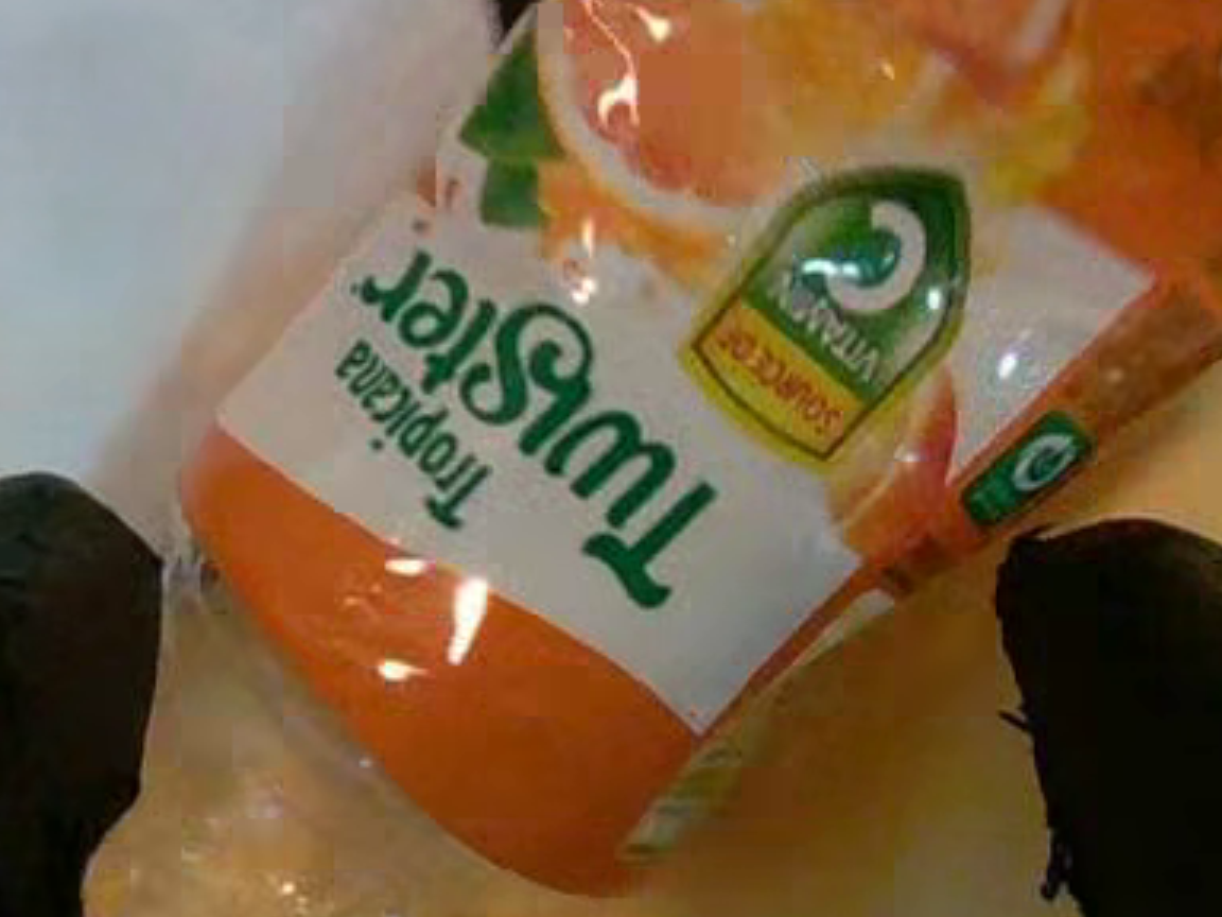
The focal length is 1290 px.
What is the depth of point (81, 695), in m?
0.08
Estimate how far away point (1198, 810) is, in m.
0.08
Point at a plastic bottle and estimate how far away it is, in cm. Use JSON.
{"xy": [1013, 33], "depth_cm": 7.7}
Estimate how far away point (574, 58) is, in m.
0.09
